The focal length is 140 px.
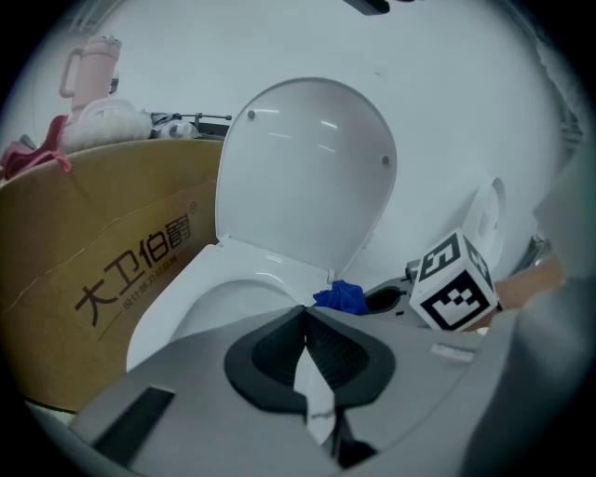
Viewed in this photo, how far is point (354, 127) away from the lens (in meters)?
0.22

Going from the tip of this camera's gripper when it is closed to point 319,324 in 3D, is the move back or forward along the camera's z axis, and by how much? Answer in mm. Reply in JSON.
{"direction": "back", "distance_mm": 26}

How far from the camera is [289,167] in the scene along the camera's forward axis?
0.26 metres

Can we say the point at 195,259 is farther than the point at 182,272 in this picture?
Yes

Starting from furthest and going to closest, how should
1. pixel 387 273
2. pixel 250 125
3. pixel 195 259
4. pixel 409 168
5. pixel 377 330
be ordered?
pixel 387 273 → pixel 409 168 → pixel 195 259 → pixel 250 125 → pixel 377 330

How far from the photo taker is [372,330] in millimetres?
66

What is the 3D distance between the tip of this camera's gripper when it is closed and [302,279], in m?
0.23

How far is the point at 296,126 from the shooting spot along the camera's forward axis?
22.8 centimetres

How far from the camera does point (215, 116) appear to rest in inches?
14.10

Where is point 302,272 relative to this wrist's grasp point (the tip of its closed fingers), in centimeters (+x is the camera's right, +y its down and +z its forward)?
(0.0, 3.3, 23.2)

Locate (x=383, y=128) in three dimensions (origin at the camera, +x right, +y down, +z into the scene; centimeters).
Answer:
(16.2, -21.2, 20.7)

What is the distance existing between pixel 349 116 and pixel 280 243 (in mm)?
311

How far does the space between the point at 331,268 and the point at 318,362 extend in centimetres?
28.1

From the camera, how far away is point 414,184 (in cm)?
45.2

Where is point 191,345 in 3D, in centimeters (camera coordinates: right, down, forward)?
(-5.1, 5.1, 4.8)

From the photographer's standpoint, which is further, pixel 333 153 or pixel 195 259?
pixel 195 259

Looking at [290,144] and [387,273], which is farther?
[387,273]

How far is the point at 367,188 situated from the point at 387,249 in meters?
0.46

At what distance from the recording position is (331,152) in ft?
0.79

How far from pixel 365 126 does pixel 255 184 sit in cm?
25.1

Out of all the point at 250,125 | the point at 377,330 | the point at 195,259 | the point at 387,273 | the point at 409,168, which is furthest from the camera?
the point at 387,273

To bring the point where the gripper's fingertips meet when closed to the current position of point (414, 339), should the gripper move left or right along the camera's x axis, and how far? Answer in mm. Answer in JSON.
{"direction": "right", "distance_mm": 50}

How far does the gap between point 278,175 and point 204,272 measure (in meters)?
0.26

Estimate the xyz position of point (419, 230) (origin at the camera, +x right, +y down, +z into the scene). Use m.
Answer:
(0.557, -0.034, 0.535)

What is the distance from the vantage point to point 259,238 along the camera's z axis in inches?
13.62

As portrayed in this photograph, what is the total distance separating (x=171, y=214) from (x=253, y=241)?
0.23m

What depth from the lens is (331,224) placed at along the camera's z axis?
30.5 cm
